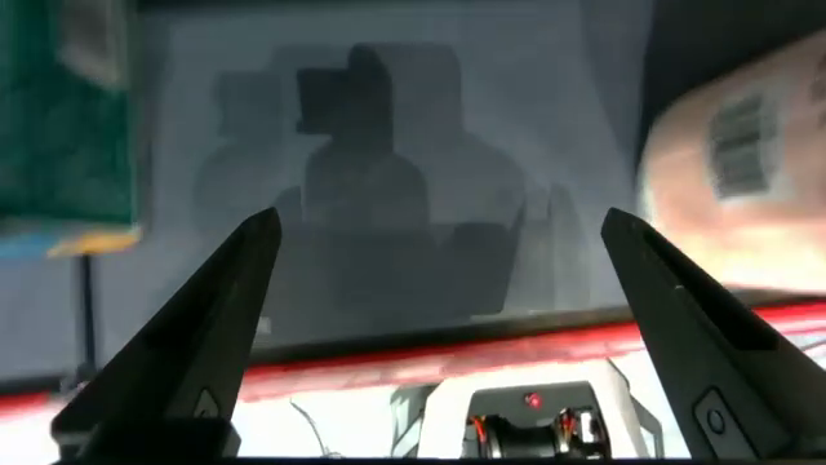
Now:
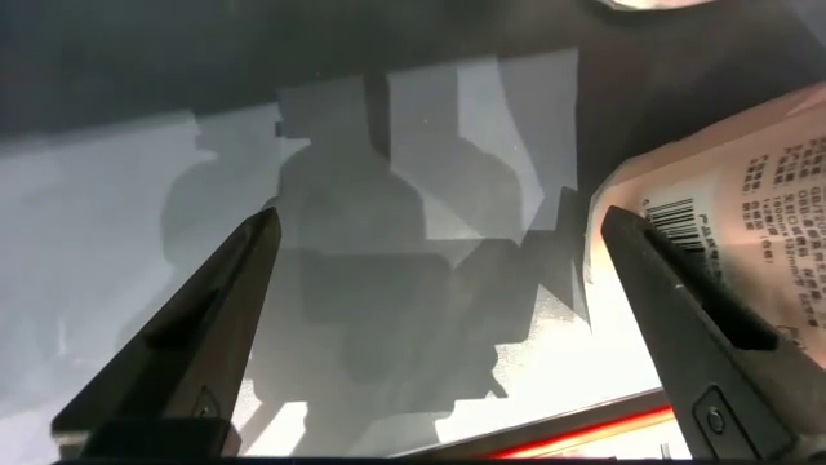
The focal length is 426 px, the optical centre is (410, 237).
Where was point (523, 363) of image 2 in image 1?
hidden
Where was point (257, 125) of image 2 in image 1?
[409, 20]
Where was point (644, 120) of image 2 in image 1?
[748, 60]
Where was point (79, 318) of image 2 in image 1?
[245, 163]
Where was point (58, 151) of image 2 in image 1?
[239, 20]
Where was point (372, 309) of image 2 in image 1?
[494, 191]
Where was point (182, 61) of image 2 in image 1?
out of view
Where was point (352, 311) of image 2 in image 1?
[477, 190]
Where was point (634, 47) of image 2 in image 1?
out of view
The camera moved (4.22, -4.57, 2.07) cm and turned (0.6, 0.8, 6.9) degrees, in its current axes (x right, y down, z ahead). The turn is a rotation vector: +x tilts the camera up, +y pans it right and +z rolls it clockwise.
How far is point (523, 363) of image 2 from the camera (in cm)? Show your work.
In image 1: hidden, so can't triangulate
Depth ≈ 15.1 cm
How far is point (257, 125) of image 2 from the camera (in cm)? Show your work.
In image 1: (409, 20)
Lens distortion: small
With the camera's turn undone = (409, 20) rotated by (-0.6, -0.8, -6.9) degrees = (377, 27)
Shift in x = 377 − 257 = 120 px
Pixels from centre = 377 − 410 = -33 px
Depth = (focal length × move right − pixels from centre × move ahead) / shift = (426 × 4.22 − (-33) × 2.07) / 120 = (1797.72 − (-68.31)) / 120 = 1866.03 / 120 = 15.6 cm
